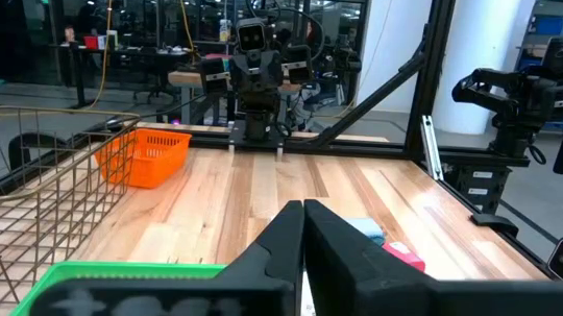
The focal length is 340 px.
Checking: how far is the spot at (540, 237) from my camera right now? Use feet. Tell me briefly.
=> About 7.4 ft.
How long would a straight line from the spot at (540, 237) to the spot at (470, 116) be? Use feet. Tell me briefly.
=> Estimated: 6.6 ft.
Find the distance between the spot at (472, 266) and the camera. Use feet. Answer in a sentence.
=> It's 1.4 ft away.
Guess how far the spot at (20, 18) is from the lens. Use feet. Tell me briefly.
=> 12.5 ft from the camera.
